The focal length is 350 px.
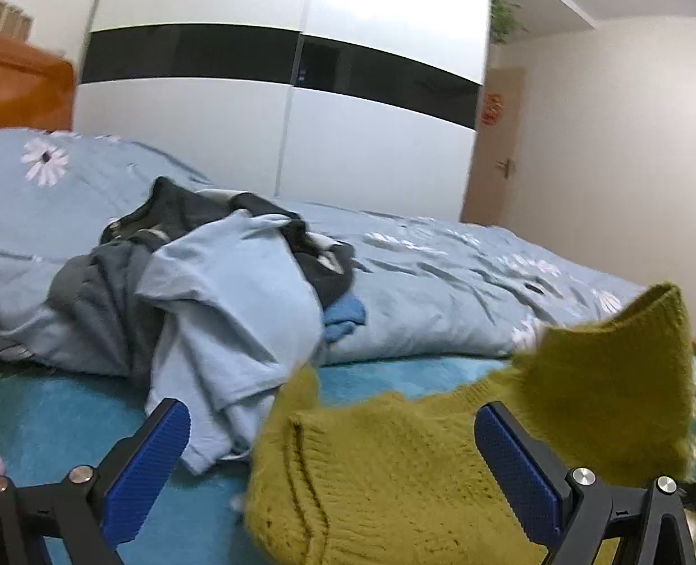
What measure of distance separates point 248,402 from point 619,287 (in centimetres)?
100.0

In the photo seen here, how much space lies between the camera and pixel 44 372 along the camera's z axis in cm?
24.6

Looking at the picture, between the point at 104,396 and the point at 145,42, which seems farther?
the point at 145,42

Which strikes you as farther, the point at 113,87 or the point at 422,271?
the point at 113,87

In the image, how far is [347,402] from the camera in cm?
32.7

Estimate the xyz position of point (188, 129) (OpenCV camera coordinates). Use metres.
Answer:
(-0.712, -0.707, 1.338)

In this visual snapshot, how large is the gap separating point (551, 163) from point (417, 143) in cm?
152.0

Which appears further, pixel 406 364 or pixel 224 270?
pixel 406 364

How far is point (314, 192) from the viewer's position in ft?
5.346

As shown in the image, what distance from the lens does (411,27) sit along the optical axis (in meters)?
1.433

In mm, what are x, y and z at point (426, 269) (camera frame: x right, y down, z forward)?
(135, -23, 582)

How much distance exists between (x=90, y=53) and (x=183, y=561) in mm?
1927

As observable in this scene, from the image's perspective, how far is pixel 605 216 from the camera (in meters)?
1.919

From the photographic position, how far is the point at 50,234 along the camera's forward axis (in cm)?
41.0

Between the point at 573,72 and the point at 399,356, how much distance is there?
3.004m

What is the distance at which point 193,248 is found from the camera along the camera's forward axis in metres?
0.278

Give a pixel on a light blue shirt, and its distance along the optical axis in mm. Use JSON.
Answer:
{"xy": [234, 298], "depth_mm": 257}

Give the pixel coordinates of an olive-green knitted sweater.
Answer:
(397, 488)

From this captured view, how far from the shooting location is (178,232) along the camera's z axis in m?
0.410
